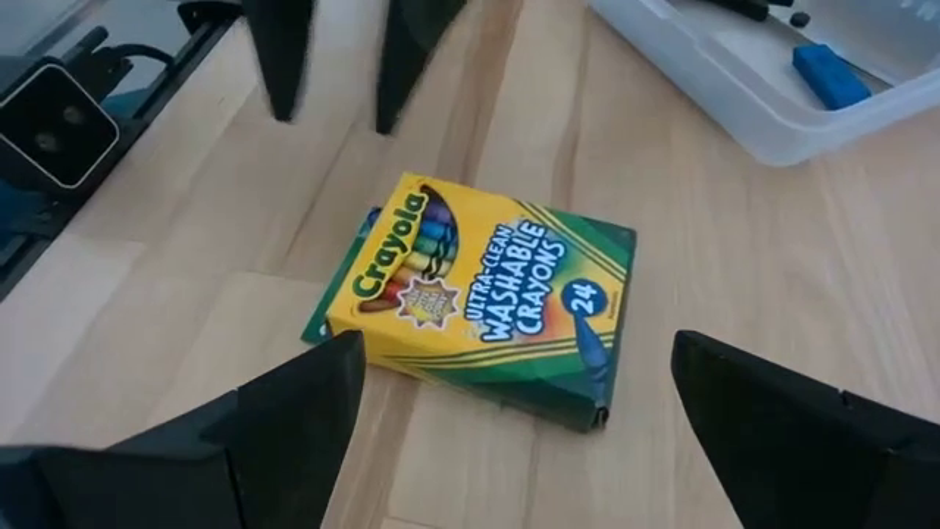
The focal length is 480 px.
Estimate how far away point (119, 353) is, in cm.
18.6
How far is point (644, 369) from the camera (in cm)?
17.9
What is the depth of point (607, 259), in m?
0.17
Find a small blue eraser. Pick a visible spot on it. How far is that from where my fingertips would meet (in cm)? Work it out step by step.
Where the fingertips would meet: at (517, 348), depth ≈ 10.9 cm
Small blue eraser: at (833, 81), depth ≈ 24.7 cm
Ahead = object depth − fingertip depth = 24.7 − 10.9 = 13.8 cm
Right of the fingertips ≈ 18.0 cm
Down from the fingertips ≈ -11.6 cm
Distance = √(ahead² + right² + down²) = √(13.8² + 18.0² + (-11.6)²) = 25.5 cm
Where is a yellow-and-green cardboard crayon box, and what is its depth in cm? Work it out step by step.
Pixel: (478, 287)
Edge pixels: (452, 384), (512, 200)
Span in the image = √((512 − 452)² + (384 − 200)²) = 194 px
Actual span ≈ 7.5 cm
Distance = focal length × actual span ÷ span in the image = 480 × 7.5 ÷ 194 = 18.6 cm
